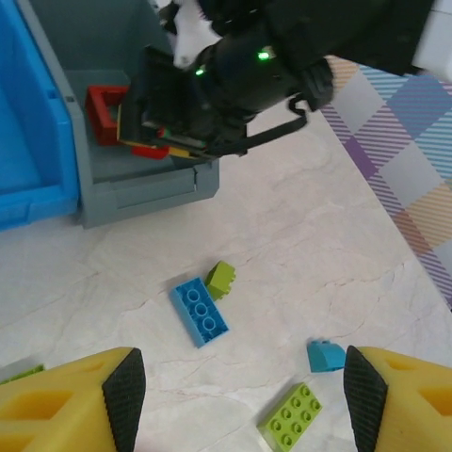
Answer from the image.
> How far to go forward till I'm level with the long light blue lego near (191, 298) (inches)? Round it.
around 9 in
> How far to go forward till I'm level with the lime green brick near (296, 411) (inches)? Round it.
around 7 in
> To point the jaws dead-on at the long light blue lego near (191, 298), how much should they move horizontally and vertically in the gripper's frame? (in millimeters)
51 mm to the left, 160 mm down
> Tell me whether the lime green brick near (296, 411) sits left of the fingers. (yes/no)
no
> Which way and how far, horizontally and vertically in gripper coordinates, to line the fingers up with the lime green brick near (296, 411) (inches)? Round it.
2 in to the right, 10 in down
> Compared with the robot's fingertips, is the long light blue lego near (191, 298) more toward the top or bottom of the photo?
top
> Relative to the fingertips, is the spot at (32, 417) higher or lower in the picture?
lower
